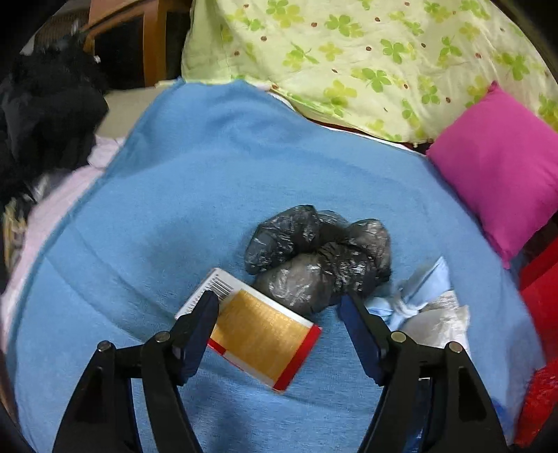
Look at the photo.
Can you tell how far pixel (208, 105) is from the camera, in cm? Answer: 32.7 cm
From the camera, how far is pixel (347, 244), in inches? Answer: 6.2 in
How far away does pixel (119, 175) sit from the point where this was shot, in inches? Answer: 10.4 in
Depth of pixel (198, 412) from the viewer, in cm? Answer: 10.6 cm
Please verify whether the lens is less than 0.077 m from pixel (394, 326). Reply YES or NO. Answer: NO
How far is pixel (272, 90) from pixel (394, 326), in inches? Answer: 20.2 in
